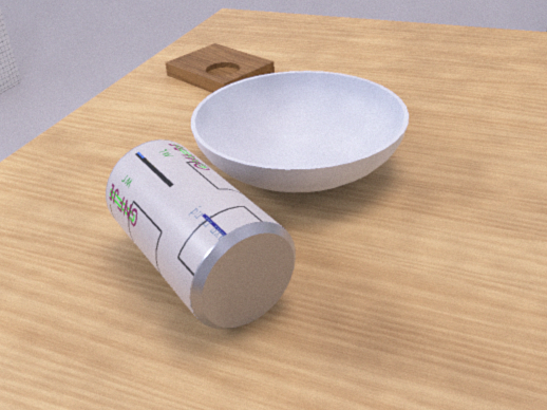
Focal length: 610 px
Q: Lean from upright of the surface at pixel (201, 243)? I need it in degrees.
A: About 54 deg
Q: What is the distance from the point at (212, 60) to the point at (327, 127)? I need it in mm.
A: About 182 mm
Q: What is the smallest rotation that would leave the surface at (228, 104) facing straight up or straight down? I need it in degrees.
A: About 64 deg
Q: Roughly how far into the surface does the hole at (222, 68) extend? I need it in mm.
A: About 6 mm
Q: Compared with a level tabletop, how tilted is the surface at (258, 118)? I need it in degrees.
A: About 38 deg
